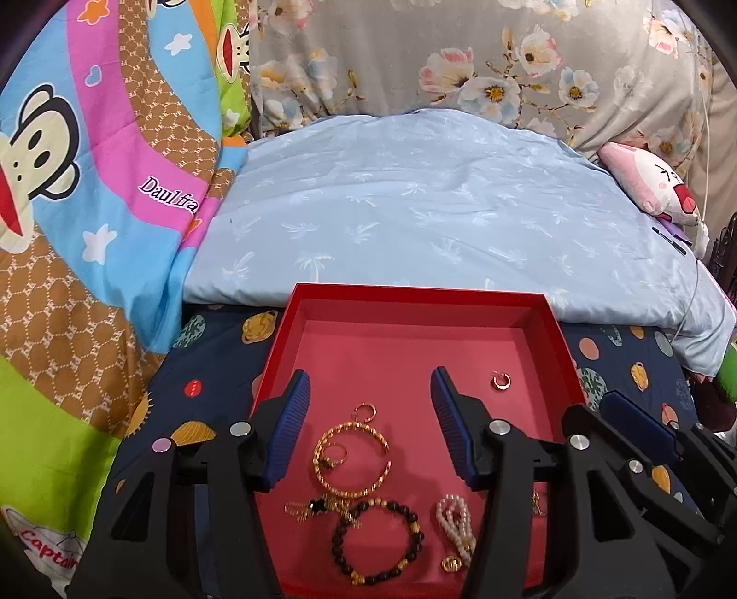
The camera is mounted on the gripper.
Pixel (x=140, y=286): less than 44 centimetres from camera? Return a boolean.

true

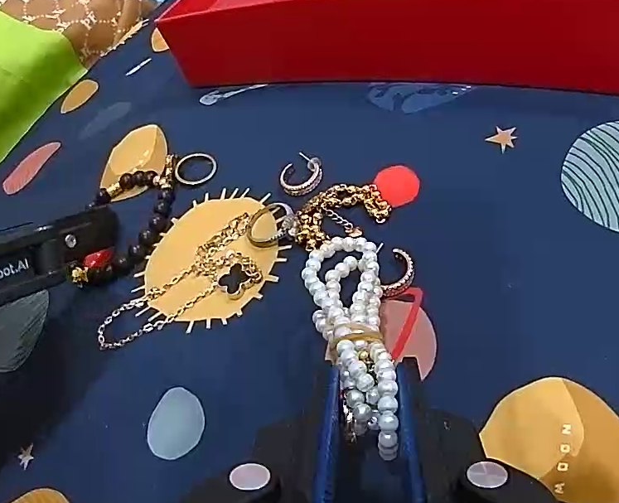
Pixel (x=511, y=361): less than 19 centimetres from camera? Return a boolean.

true

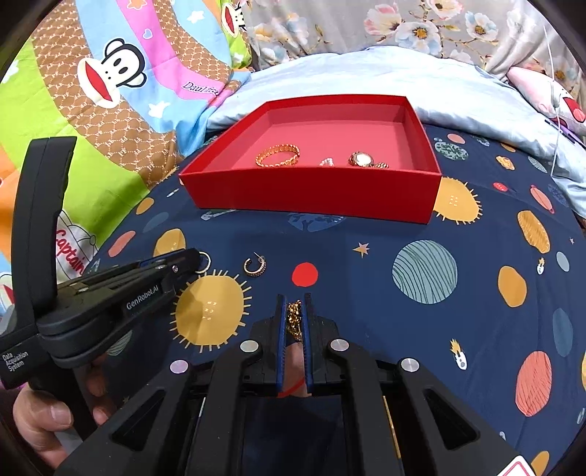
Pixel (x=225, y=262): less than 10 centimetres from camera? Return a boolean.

false

